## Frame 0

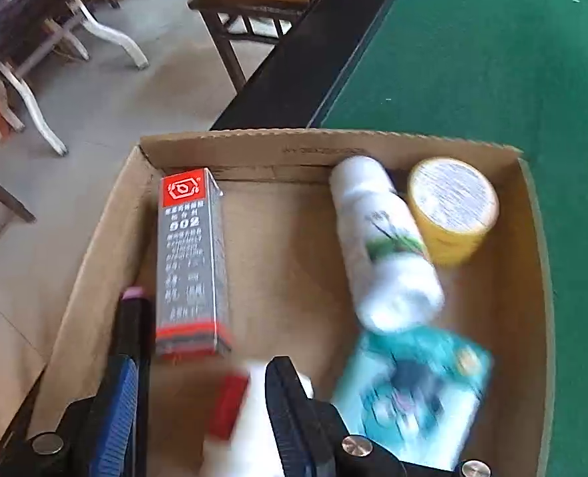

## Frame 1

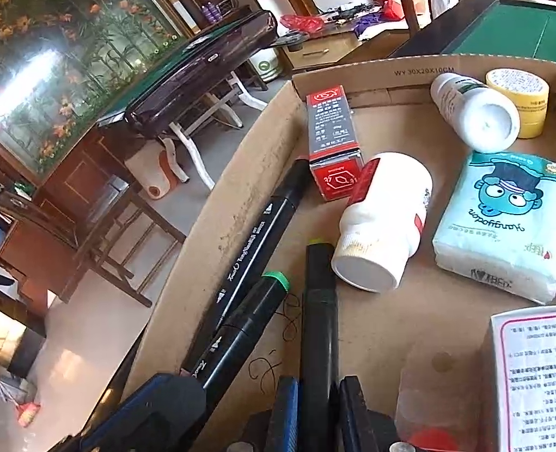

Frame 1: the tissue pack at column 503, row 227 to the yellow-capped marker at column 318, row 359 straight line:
8.8 cm
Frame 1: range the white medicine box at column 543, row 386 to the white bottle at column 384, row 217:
8.1 cm
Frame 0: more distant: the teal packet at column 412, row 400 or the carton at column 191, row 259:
the carton
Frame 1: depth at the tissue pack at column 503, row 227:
10.7 cm
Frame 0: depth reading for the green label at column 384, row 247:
15.2 cm
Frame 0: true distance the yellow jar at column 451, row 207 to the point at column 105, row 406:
14.9 cm
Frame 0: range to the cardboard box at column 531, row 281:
14.9 cm
